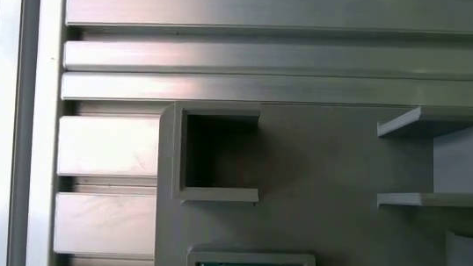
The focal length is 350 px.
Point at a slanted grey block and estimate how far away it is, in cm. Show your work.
Pixel: (469, 138)
Endpoints: (442, 109), (442, 205)
Size in pixels = 205 - 109 = 96 px
Physical size ≈ 3.7 cm
Depth = focal length * physical size / size in pixels = 350 * 3.7 / 96 = 13.5 cm
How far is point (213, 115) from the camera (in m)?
0.140
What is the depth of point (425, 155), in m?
0.170
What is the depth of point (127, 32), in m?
0.185
